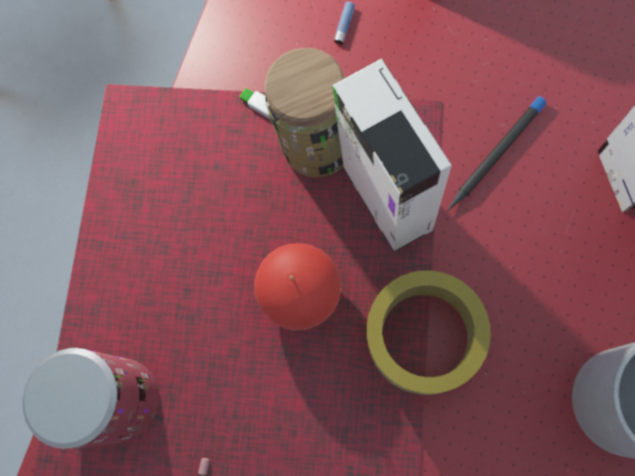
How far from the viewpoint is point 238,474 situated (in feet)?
1.949

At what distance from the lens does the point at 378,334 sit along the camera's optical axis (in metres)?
0.566

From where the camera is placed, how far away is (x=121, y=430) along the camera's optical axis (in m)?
0.548

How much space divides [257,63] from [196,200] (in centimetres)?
15.5

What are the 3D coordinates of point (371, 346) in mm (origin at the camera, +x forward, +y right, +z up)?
(564, 45, -90)

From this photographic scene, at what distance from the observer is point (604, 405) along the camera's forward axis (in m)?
0.503

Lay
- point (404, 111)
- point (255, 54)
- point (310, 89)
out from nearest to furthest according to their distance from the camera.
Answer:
point (404, 111) < point (310, 89) < point (255, 54)

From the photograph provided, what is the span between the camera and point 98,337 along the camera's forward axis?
63.5 cm

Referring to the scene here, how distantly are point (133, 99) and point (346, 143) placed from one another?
0.846 feet

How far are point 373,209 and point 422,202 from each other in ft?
0.330

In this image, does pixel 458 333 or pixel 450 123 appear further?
pixel 450 123

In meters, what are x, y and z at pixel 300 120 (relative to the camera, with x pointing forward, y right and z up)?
(0.531, -0.014, 0.092)

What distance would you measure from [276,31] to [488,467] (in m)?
0.465

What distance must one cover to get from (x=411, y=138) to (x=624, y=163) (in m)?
0.234

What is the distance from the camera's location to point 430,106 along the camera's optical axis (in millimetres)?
663

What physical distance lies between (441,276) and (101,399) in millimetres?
287

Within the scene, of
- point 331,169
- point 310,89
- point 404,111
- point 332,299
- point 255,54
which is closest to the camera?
point 404,111

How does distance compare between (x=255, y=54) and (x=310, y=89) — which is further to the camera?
(x=255, y=54)

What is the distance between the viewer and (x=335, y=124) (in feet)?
1.812

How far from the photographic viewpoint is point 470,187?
2.072 ft

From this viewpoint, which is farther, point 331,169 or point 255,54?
point 255,54

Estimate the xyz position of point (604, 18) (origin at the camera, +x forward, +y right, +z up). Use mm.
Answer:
(672, 283, 217)

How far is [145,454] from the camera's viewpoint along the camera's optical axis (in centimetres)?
60.5
